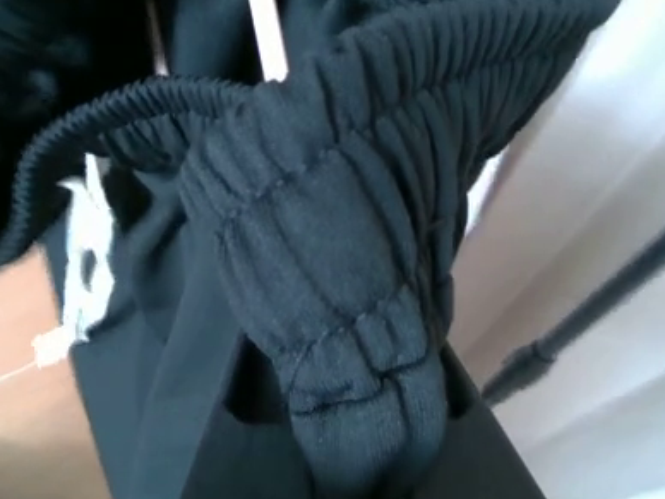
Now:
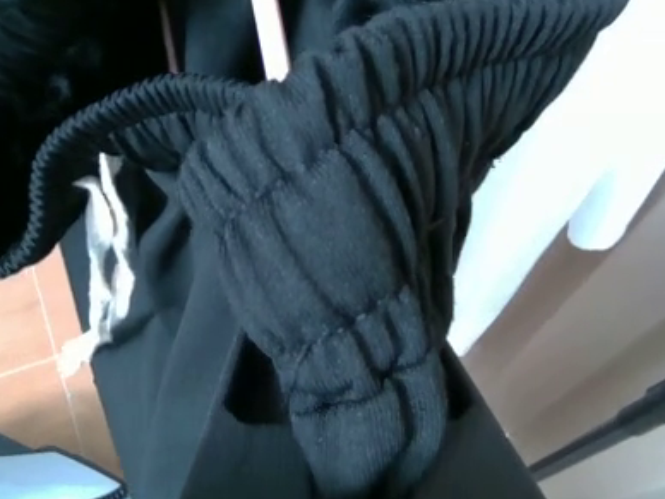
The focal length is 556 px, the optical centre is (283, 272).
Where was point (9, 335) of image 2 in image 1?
out of view
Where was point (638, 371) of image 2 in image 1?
[508, 340]
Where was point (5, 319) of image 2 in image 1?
out of view
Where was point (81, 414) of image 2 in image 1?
out of view
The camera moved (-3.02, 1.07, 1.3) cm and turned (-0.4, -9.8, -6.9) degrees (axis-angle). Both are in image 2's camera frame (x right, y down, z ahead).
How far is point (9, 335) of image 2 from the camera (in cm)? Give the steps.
Same point in image 1: out of view, so can't triangulate
Depth by eye ~ 126.9 cm
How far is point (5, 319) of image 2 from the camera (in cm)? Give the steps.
Same point in image 1: out of view, so can't triangulate
Depth by eye ~ 128.8 cm
